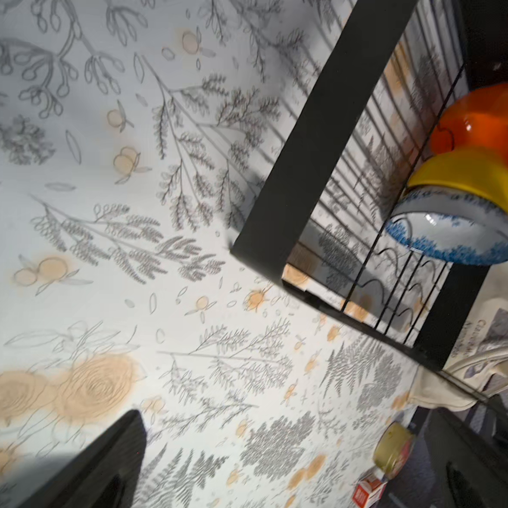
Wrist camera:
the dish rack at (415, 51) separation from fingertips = 0.320 m
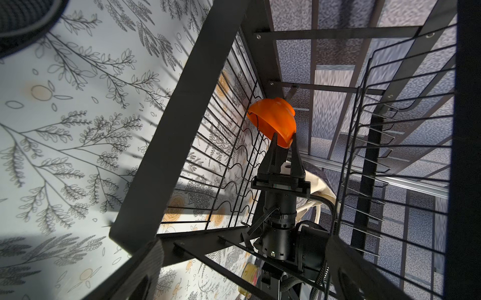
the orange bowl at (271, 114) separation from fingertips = 0.227 m
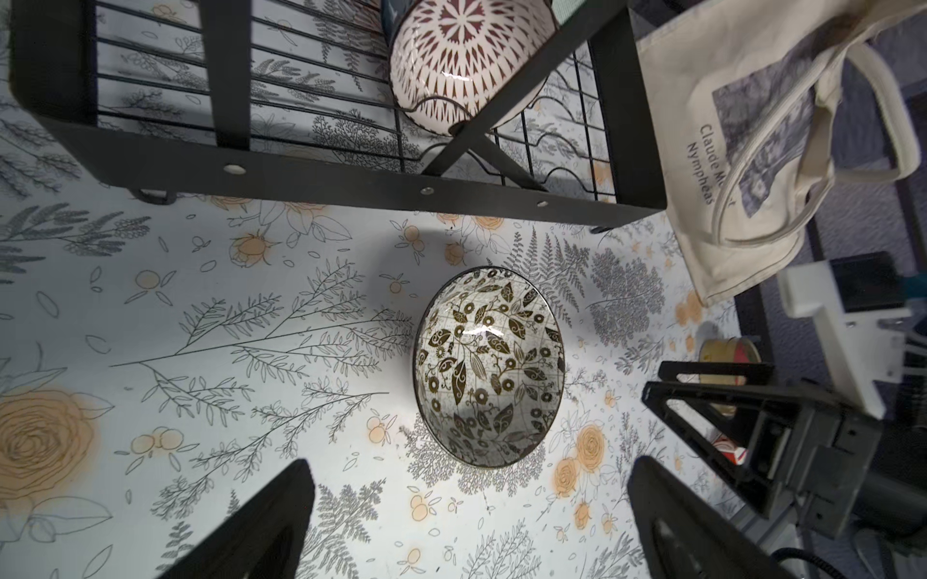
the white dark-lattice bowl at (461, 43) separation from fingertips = 0.268 m
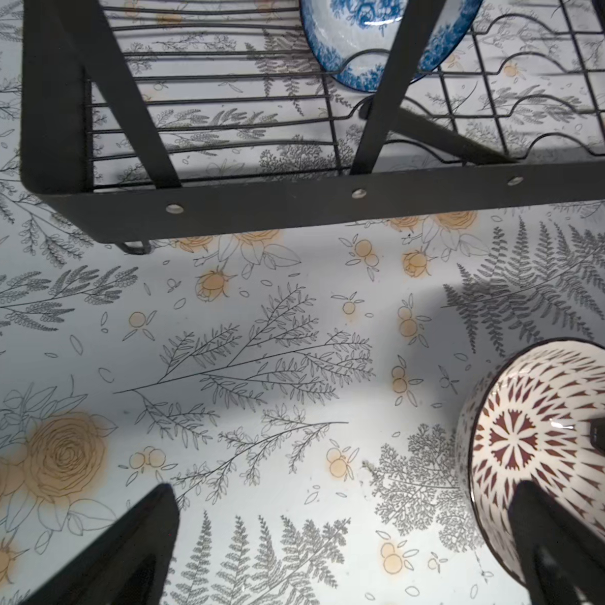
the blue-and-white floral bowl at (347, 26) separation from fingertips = 0.274 m
